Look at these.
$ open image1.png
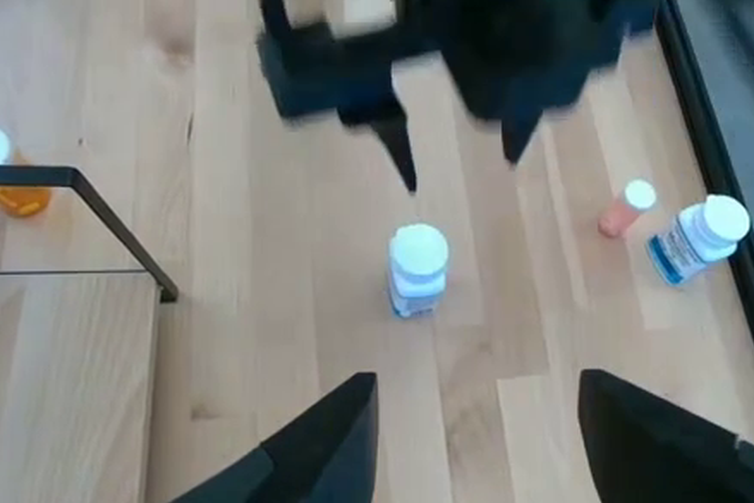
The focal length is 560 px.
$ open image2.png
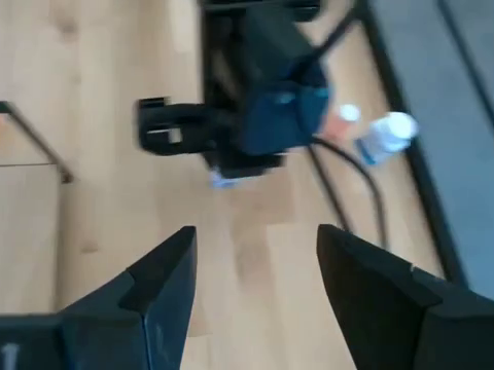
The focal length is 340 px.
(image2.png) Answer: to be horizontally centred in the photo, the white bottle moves left.
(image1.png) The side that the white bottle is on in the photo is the right.
